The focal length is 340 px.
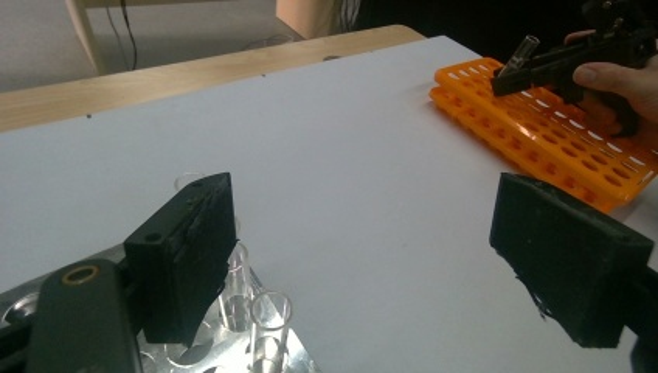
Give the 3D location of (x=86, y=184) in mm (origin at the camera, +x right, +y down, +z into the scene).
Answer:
(-197, -1, 272)

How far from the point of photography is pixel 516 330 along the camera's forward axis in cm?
24.9

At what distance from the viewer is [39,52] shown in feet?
5.150

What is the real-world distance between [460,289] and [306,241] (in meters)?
0.127

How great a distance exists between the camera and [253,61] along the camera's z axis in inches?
19.46

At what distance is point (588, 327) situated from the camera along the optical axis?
0.230ft

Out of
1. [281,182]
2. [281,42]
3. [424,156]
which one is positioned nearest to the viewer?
[281,182]

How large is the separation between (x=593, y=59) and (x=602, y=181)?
0.427 ft

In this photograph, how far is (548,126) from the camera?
373 mm

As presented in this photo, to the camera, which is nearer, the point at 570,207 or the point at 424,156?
the point at 570,207

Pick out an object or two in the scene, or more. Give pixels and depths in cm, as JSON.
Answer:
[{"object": "rack", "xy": [543, 117], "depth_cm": 38.4}, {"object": "tube", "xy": [523, 52], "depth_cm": 36.4}]

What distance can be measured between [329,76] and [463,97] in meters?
0.175

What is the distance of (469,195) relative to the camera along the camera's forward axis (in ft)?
1.125

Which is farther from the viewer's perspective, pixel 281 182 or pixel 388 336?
pixel 281 182

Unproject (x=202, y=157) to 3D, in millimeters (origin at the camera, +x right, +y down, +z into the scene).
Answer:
(-117, -26, 315)

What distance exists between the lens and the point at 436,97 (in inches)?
17.03

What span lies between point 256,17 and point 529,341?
2334 millimetres

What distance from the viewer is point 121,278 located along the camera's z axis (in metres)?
0.064
